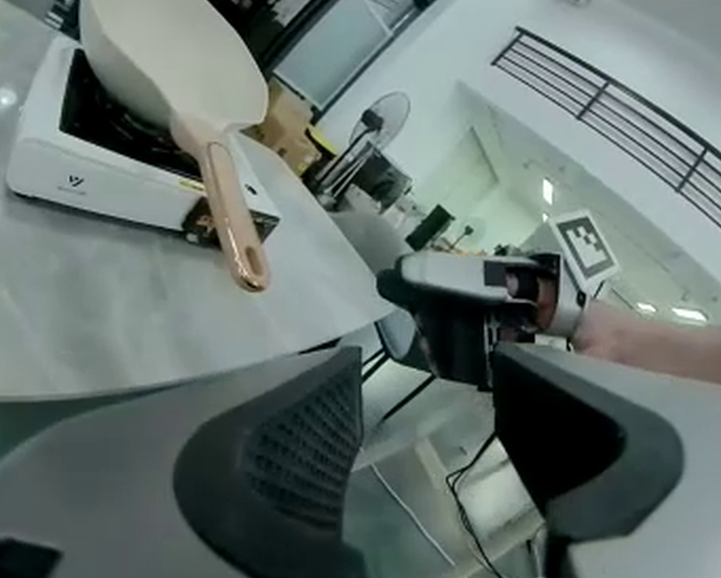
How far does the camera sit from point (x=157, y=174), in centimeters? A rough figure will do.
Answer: ~30 centimeters
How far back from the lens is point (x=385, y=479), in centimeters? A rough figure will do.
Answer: ~145 centimeters
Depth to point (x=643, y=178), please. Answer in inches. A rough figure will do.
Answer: ~100 inches
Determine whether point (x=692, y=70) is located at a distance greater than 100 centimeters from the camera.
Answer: yes
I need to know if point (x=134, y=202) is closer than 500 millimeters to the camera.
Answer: yes
